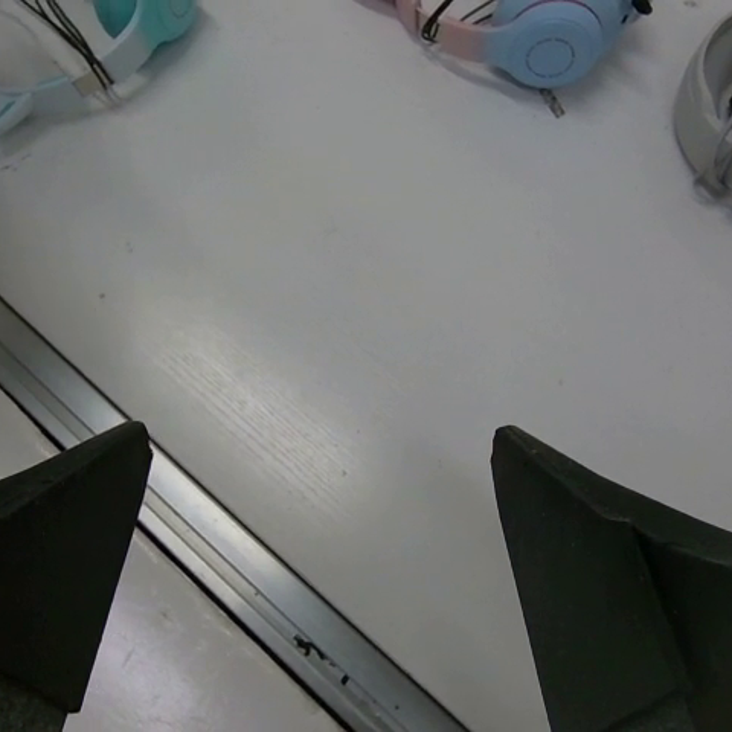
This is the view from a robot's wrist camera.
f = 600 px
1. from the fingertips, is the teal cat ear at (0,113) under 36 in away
Yes
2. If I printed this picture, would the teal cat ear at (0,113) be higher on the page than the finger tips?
Yes.
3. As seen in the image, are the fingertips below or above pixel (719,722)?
The fingertips appear above pixel (719,722) in the image.
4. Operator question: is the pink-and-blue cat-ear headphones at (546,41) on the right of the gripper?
Yes
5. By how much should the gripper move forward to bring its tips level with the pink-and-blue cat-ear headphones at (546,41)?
About 0.355 m, forward only.
